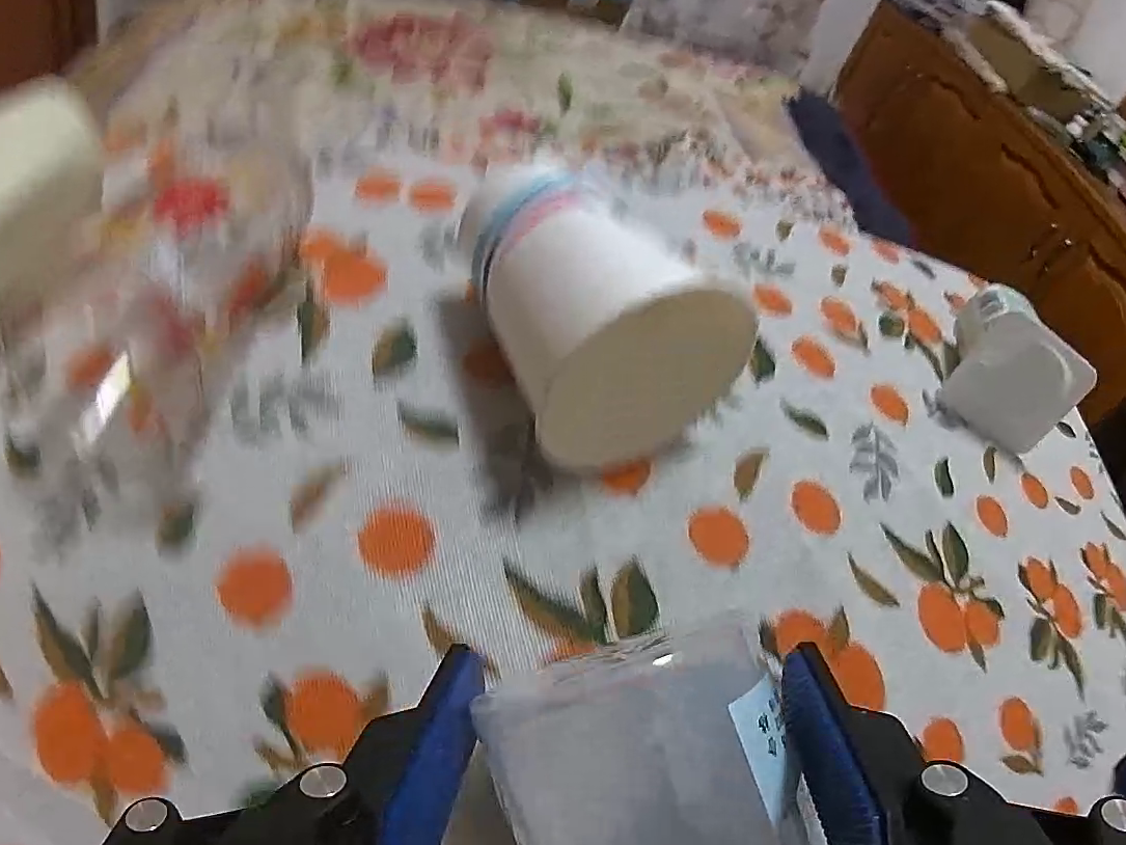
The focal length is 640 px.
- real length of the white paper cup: 9 centimetres.
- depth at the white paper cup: 15 centimetres.
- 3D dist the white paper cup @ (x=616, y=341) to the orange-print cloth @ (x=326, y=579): 10 centimetres.
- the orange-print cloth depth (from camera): 15 centimetres.
